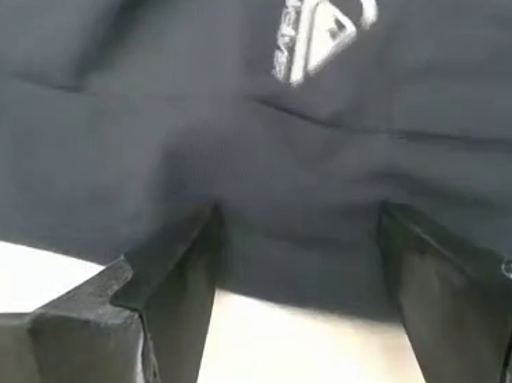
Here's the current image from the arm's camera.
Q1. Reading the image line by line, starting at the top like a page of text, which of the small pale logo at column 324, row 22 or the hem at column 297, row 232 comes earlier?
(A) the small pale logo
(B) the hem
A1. A

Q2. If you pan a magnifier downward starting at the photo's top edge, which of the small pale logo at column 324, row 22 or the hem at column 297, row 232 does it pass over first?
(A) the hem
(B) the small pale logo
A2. B

